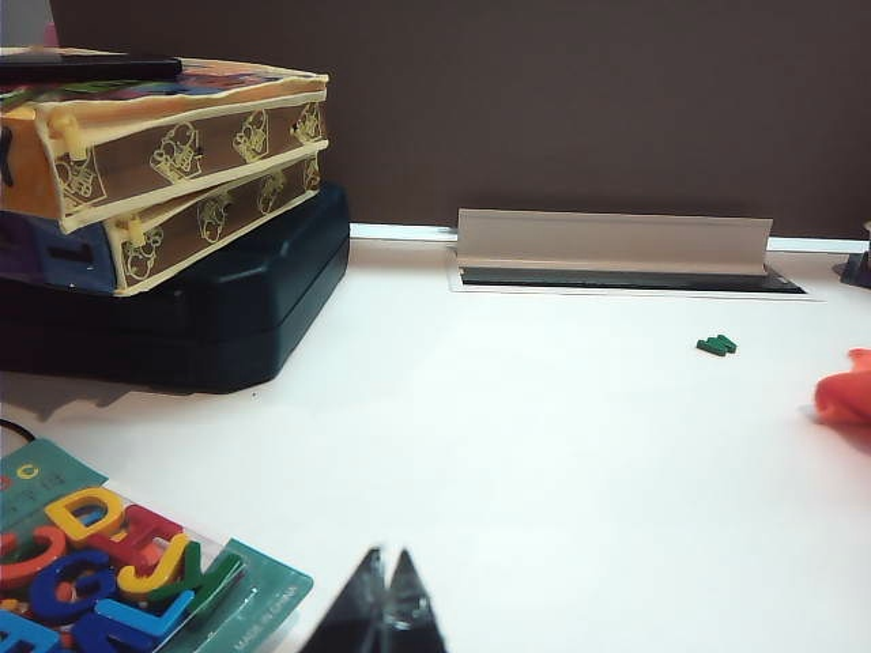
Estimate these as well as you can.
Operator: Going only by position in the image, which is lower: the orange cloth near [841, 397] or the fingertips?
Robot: The fingertips
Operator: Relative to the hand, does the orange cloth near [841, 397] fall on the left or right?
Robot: Right
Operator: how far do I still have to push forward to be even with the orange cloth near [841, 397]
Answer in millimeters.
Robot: Around 294 mm
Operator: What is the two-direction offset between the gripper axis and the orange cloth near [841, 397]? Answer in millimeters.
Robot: Right 282 mm / down 174 mm
